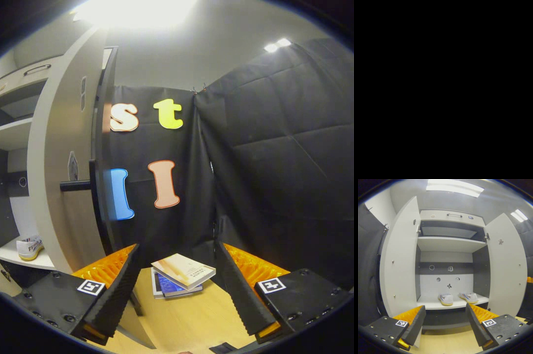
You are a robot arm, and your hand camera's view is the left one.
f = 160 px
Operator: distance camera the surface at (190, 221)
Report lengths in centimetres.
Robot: about 96 centimetres
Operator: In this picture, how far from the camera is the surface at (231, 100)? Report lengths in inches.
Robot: about 30 inches
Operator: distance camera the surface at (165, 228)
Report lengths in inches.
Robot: about 35 inches
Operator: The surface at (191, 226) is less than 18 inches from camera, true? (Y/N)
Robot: N
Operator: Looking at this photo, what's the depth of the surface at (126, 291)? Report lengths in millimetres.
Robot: about 80 millimetres
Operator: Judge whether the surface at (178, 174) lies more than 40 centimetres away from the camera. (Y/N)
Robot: Y
